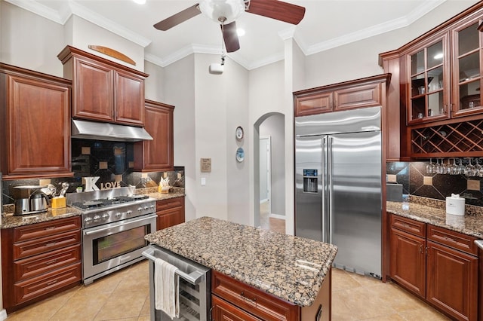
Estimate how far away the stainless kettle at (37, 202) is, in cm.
242.0
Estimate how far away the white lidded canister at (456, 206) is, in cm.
229.5
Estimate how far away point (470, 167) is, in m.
2.256
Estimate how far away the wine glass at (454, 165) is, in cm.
235.3
